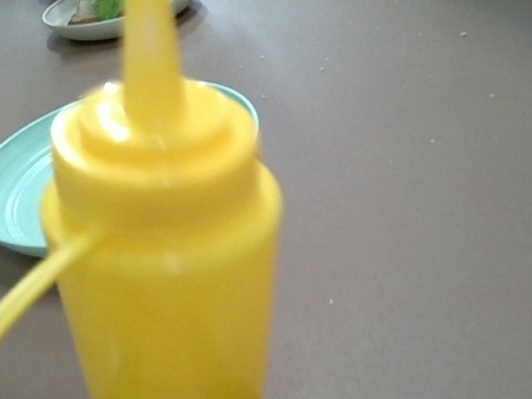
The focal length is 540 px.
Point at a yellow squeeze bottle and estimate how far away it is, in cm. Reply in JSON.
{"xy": [161, 172], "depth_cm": 8.6}
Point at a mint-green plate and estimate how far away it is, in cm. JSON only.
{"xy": [10, 180], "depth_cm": 38.0}
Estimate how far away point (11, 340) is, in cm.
27.6
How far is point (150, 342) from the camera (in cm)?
10.3
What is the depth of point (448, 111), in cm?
36.3
